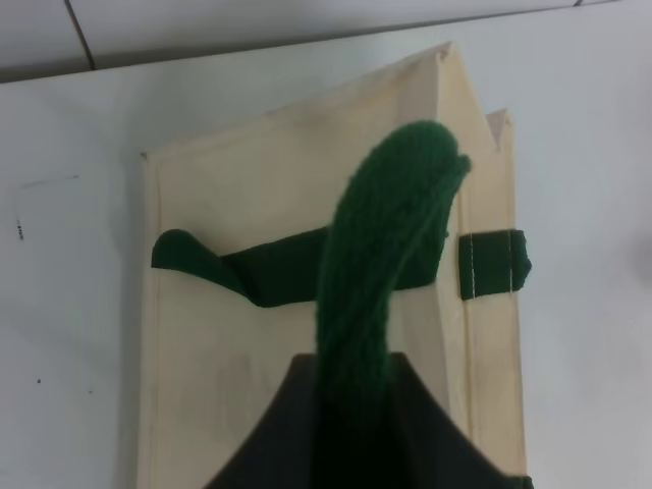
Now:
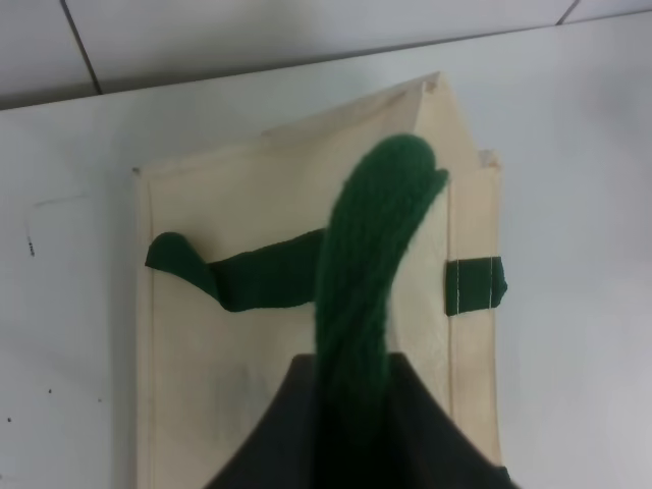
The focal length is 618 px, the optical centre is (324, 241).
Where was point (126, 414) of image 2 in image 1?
[127, 404]
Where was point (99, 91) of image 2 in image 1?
[92, 66]
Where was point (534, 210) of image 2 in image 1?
[550, 195]
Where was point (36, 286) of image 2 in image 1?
[32, 271]
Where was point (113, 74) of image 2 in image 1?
[110, 49]
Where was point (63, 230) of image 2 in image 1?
[60, 213]
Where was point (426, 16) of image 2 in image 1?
out of view
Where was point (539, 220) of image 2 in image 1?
[555, 206]
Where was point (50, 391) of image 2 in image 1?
[48, 380]
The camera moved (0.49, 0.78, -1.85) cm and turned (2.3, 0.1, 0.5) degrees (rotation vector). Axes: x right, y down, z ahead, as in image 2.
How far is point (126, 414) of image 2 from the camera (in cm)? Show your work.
Match in image 1: (127, 404)
Lens distortion: small
Corrected for the turn = (127, 404) rotated by (-2.3, -0.1, -0.5) degrees = (125, 433)
Shift in y = 433 - 414 = 19 px
Pixels from centre = 433 - 241 = 192 px
Depth = (focal length * move down - pixels from centre * move ahead) / shift = (618 * 0.78 - 192 * (-1.85)) / 19 = (482.04 - (-355.2)) / 19 = 837.24 / 19 = 44.1 cm
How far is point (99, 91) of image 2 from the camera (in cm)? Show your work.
Match in image 1: (92, 66)
Lens distortion: small
Corrected for the turn = (92, 66) rotated by (-2.3, -0.1, -0.5) degrees = (92, 94)
Shift in x = 92 - 99 = -7 px, too small to triangulate
Estimated depth ~ 53.1 cm
